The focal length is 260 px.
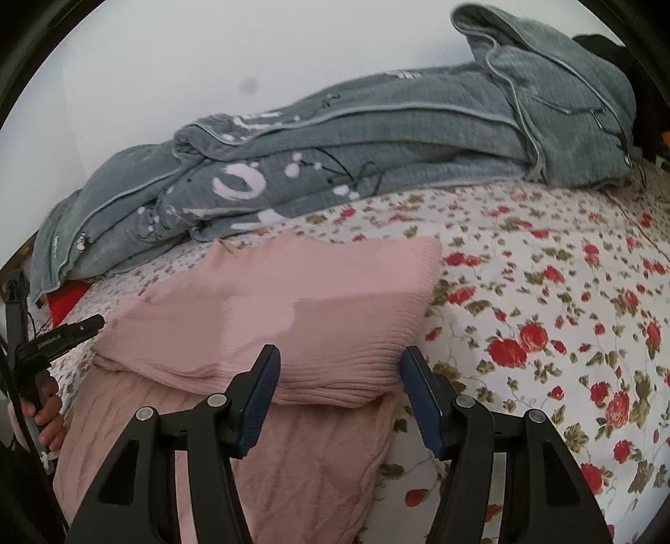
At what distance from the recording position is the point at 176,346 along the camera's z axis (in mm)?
178

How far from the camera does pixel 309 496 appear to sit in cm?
8.3

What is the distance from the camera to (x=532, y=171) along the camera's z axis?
0.283 metres

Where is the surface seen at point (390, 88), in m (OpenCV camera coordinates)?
(0.077, -0.303, 0.310)

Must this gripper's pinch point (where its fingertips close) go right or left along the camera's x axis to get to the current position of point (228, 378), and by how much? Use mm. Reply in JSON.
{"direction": "left", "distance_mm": 71}

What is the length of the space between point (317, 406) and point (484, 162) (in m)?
0.380

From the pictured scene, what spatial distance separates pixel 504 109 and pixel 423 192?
19.3 cm

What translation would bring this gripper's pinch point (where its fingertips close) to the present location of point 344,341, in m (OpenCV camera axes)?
(0.001, -0.006, 0.006)

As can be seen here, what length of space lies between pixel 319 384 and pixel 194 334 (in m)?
0.132

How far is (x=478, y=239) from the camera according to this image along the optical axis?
21.5 cm

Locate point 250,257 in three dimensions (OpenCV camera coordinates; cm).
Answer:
(-11.0, -3.3, 29.9)

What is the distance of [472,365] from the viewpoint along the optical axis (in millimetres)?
120

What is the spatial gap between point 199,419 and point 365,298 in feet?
0.391

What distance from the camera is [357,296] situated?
0.166 m

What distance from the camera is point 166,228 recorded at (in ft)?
1.396

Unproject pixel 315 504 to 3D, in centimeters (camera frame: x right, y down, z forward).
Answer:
(-1.1, 9.3, 7.9)

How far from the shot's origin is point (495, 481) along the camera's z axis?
68 mm

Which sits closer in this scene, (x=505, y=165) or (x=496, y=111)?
(x=496, y=111)

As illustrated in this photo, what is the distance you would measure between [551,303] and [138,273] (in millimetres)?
682

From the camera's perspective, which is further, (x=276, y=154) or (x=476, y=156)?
(x=276, y=154)

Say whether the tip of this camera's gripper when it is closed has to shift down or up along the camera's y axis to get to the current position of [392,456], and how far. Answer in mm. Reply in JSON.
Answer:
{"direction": "down", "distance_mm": 39}

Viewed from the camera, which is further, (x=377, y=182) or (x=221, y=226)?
(x=221, y=226)

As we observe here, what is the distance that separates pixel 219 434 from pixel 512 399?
123mm

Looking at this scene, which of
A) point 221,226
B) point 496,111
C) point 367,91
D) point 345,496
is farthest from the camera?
point 221,226

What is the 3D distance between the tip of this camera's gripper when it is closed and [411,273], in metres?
0.072

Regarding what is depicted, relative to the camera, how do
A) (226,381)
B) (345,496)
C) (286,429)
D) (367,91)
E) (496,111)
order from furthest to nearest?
(367,91)
(496,111)
(226,381)
(286,429)
(345,496)

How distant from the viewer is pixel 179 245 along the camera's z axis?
49.9cm
